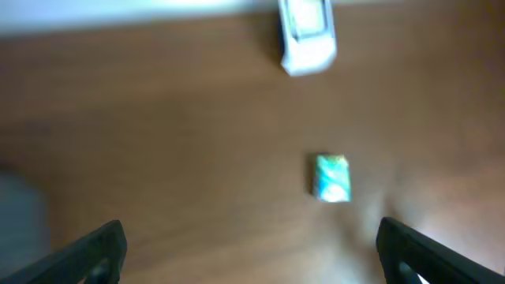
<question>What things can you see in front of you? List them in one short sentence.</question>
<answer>I can see two dark gripper fingers, a brown surface, a small teal and white item, a pale object at the top edge, and a blurry grey-blue shape at the left edge.</answer>
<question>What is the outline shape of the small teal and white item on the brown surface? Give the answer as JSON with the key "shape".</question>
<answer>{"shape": "rectangle"}</answer>
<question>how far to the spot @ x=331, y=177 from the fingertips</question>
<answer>384 mm</answer>
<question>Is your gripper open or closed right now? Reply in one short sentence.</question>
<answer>My gripper is open.</answer>
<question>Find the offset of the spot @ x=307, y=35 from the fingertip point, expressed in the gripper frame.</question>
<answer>93 mm to the right, then 43 mm up, then 407 mm forward</answer>
